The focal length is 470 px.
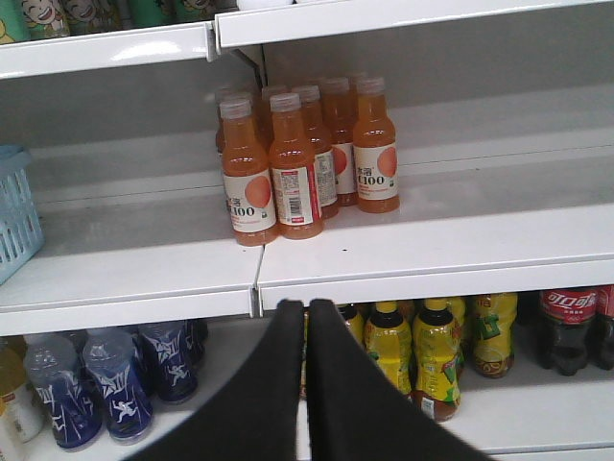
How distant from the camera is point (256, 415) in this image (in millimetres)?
69

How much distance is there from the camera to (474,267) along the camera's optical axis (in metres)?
0.553

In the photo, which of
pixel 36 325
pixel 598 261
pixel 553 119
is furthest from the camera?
pixel 553 119

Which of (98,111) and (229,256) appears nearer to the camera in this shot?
(229,256)

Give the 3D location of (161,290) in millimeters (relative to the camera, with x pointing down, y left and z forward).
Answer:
(92, 175, 585)

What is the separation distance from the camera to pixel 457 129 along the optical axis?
0.834m

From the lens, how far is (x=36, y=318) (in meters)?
0.580

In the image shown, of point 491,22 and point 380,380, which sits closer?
point 380,380

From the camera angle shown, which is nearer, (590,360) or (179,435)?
(179,435)

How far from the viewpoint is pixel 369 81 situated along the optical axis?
66.4cm

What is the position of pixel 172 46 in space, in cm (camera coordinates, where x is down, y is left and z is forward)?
(-16.2, 12.6, 45.7)

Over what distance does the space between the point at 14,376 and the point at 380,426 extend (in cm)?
84.4

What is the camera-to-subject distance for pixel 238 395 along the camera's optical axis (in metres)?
0.075

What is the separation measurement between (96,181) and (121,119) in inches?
5.07

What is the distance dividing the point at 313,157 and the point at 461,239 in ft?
0.732

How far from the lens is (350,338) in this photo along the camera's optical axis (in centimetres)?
9.6

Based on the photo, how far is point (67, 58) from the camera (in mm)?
459

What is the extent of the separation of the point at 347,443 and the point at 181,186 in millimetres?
859

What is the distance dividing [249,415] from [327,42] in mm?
792

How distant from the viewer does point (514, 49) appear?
781 millimetres

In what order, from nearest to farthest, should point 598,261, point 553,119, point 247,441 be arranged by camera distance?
1. point 247,441
2. point 598,261
3. point 553,119

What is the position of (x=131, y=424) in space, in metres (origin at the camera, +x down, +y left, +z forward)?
(0.322, 0.265, 0.739)

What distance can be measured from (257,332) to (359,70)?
21.51 inches
